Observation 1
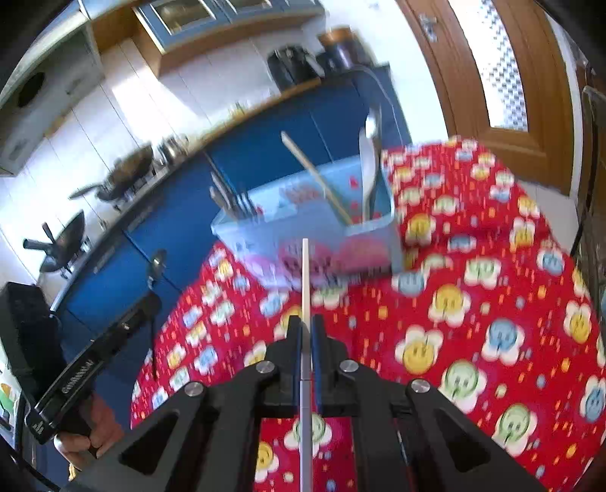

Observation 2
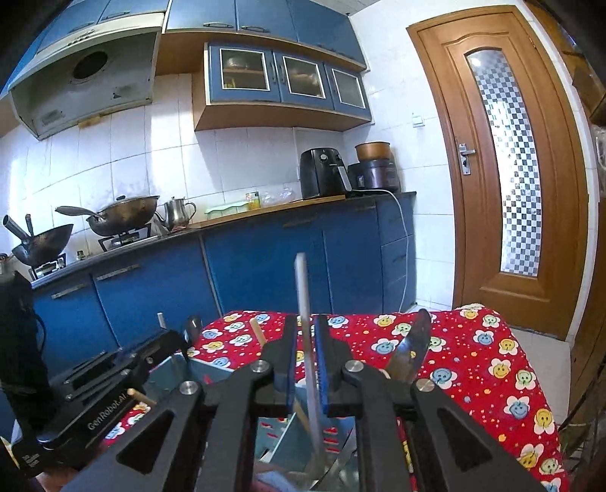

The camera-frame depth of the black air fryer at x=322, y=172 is 113.1 cm.
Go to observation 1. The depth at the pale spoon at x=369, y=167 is 18.7 cm.
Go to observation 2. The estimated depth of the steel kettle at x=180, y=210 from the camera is 95.8 cm.
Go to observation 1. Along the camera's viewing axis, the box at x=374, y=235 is 19.6 cm out.
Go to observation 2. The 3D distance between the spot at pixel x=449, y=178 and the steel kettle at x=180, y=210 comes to 144.5 cm.
